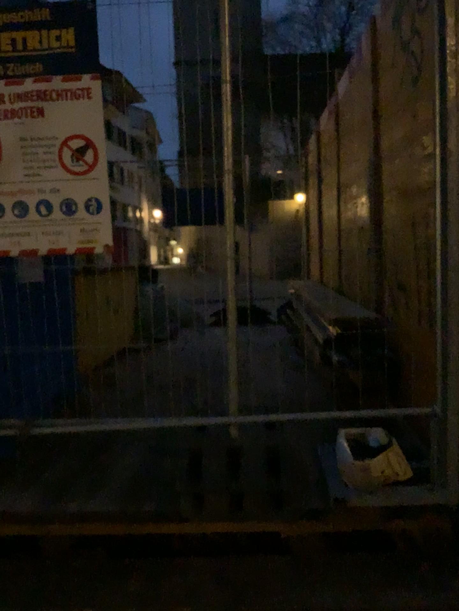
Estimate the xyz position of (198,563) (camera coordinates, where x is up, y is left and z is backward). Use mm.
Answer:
(-993, 113, -1918)

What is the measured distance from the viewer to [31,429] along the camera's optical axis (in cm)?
188

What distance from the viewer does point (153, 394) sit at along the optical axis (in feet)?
11.0

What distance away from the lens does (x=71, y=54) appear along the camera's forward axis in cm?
177

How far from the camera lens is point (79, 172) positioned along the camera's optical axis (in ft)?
5.95

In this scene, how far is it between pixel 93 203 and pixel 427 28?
4.53ft

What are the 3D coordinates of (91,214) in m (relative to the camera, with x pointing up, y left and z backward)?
(0.30, 0.50, -1.84)

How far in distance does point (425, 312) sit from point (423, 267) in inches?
7.0

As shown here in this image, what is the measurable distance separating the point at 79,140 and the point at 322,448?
5.04ft

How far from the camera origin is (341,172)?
13.6ft

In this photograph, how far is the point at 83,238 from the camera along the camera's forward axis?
6.09 ft

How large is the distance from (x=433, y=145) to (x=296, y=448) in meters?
1.39

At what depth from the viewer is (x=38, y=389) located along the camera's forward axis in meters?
2.35

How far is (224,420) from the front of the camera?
1902 millimetres

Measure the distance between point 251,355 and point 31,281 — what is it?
2.30 meters

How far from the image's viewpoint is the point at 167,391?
11.0 ft

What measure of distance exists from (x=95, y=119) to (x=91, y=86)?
0.37ft

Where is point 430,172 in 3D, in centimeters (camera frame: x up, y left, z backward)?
(48, -76, -193)
